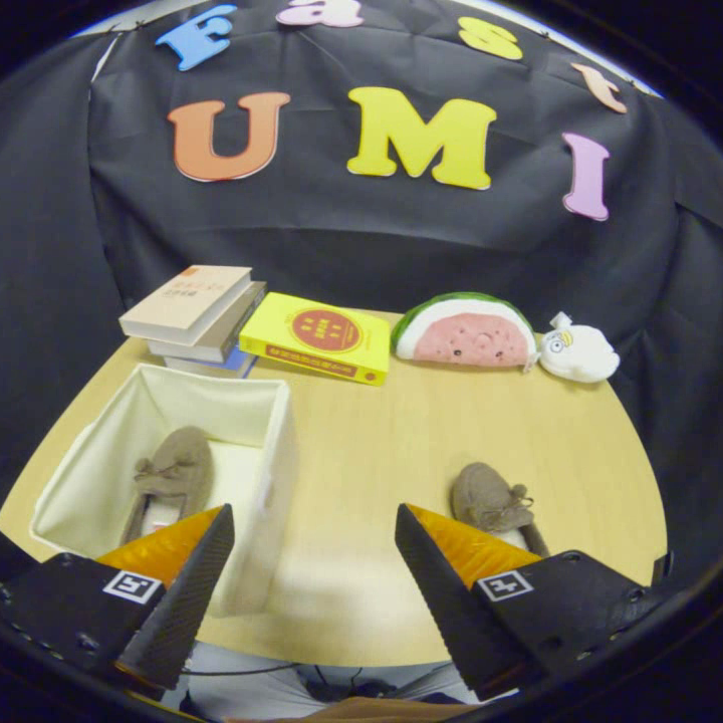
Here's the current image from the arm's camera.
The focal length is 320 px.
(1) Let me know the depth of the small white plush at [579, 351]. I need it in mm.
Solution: 533 mm.
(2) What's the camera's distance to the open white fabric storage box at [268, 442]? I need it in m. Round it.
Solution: 0.27 m.
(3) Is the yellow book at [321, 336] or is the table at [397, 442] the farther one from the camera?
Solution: The yellow book.
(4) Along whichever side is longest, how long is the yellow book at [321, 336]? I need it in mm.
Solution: 266 mm.
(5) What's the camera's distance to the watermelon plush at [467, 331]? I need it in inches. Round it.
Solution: 22 in.
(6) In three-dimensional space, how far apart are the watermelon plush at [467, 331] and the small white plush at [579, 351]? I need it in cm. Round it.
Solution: 28 cm.
